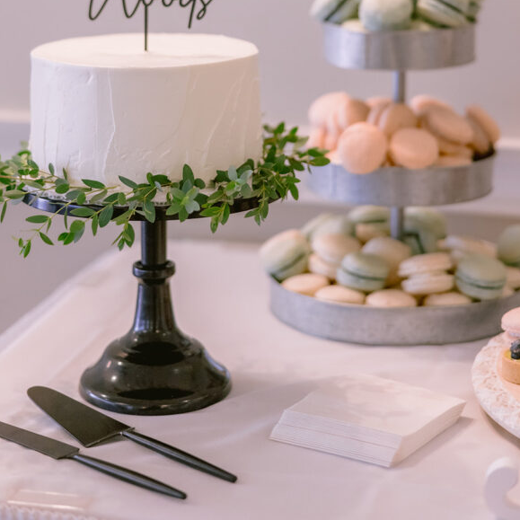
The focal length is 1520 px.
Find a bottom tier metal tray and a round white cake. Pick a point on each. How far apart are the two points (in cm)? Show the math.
Bottom tier metal tray: at (391, 319), depth ≈ 166.6 cm
Round white cake: at (145, 106), depth ≈ 144.8 cm
Offset across the image ≈ 35.0 cm
Depth offset = 166.6 − 144.8 = 21.8 cm
Distance = √(offset across the image² + depth offset²) = √(35.0² + 21.8²) = 41.2 cm
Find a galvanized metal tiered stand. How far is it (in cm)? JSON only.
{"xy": [396, 185], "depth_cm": 168.7}
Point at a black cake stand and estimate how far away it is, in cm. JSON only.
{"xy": [151, 337], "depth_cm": 154.5}
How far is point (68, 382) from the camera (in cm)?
156.7
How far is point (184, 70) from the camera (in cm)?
145.3
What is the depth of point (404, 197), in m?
1.690
